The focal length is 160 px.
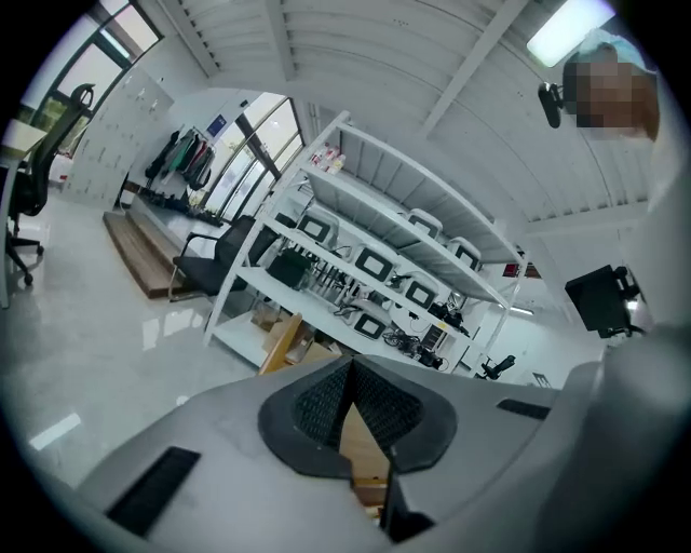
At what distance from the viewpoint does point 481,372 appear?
11.871ft

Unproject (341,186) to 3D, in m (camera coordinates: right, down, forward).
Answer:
(-0.054, -0.560, 0.936)

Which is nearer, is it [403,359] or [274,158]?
[403,359]

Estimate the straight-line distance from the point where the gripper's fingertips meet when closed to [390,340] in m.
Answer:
1.43

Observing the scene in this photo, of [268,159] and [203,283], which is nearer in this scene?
[203,283]

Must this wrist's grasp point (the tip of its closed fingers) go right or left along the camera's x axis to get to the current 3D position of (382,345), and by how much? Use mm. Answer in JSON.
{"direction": "right", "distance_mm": 254}

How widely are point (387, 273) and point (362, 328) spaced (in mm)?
445

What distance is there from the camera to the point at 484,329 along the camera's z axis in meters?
4.16

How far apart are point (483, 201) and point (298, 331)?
2.54 m

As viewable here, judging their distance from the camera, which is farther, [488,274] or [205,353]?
[488,274]

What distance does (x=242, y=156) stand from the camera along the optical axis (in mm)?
3530

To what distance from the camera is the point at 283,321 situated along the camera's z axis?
1042 mm

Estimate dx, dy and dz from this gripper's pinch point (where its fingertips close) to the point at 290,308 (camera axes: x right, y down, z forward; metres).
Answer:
(-0.370, 0.140, 0.843)

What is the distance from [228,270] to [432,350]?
2.26m

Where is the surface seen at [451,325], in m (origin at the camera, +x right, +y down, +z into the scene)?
(0.841, 0.407, 1.203)

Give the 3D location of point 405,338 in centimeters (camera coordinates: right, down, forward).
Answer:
(50.9, 57.5, 142.3)

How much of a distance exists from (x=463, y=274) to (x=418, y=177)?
2.734 ft

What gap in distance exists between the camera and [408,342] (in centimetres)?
136.8

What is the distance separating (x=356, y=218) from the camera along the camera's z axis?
142.0cm

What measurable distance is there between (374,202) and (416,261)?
0.88 meters

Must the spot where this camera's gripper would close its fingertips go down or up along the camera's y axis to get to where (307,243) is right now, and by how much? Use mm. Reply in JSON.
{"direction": "up", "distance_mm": 251}

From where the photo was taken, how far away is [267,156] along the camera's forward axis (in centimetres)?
434.8

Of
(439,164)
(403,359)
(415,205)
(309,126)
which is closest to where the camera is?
(403,359)

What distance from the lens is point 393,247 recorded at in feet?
5.17

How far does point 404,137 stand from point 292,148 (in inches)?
225.35

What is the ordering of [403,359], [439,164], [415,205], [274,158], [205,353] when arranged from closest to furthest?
[205,353] → [403,359] → [415,205] → [439,164] → [274,158]

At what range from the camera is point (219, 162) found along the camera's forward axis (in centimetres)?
294.0
